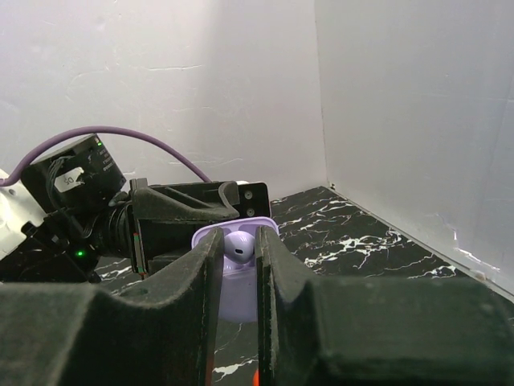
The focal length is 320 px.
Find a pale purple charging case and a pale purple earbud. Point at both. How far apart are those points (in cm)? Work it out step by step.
Pale purple charging case: pixel (238, 301), depth ≈ 15.3 cm
Pale purple earbud: pixel (239, 243), depth ≈ 14.9 cm
Difference across the image ≈ 2.9 cm
Depth difference = 15.3 − 14.9 = 0.4 cm
Straight-line distance = √(difference across the image² + depth difference²) = √(2.9² + 0.4²) = 2.9 cm
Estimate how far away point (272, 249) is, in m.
0.107
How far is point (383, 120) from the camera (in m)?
0.581
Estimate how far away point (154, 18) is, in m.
0.579
